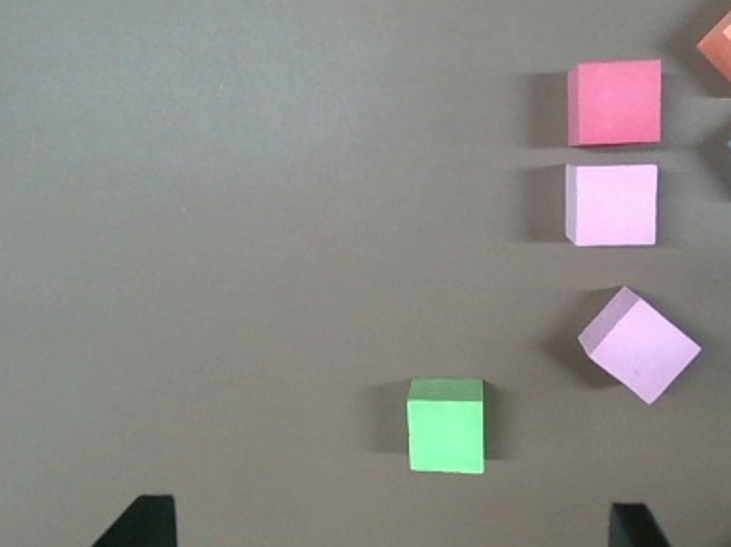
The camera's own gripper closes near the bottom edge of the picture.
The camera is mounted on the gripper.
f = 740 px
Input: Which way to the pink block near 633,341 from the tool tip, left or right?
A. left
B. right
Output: B
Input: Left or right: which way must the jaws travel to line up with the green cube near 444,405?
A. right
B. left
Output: A
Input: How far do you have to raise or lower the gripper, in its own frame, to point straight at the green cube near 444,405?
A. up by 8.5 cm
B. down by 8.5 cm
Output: B
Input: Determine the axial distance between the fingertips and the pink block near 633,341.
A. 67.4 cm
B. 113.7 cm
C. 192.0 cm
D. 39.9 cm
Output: D
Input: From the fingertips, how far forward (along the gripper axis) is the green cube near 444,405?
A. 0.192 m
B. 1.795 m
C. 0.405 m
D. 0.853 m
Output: C
